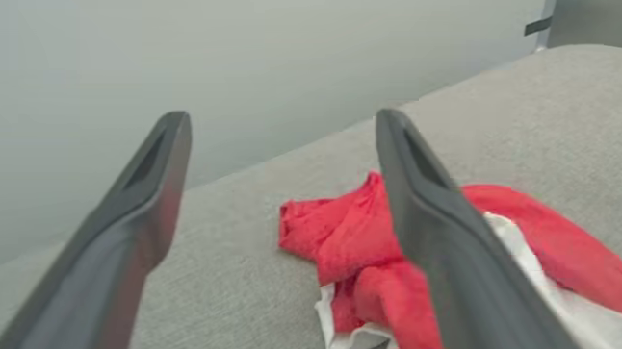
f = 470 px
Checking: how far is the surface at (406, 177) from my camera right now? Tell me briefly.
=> It's 3.4 inches away.
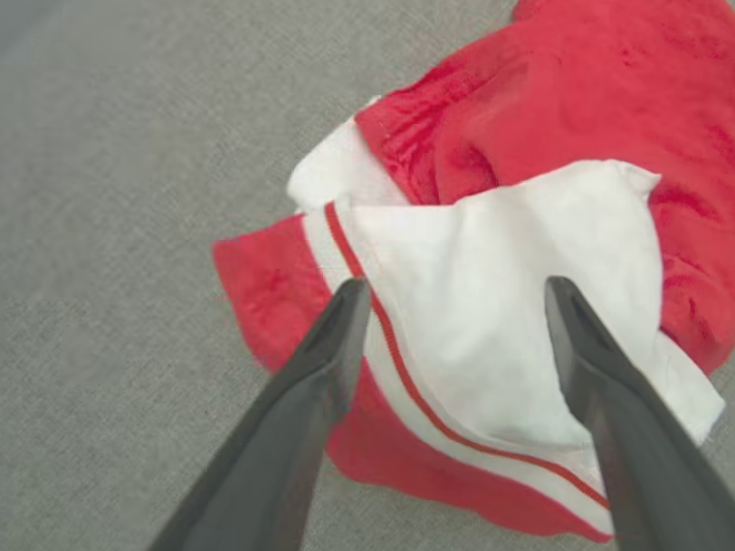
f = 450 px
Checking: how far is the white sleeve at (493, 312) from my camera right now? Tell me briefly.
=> It's 5.0 inches away.
